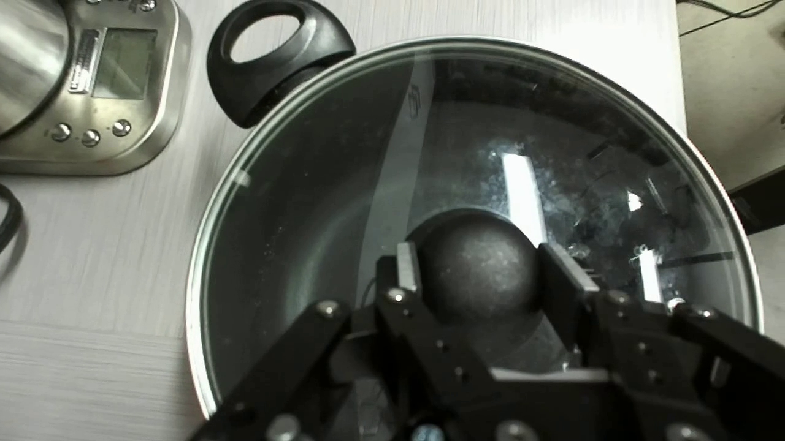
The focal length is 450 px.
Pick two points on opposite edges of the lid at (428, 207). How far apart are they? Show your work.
True span ~ 24.7 cm
Edges: (197, 244), (705, 165)
Span in pixels = sqrt((705 - 197)**2 + (244 - 165)**2) = 514 px
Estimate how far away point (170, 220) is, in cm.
34.6
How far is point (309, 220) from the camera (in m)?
0.242
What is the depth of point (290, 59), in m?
0.245
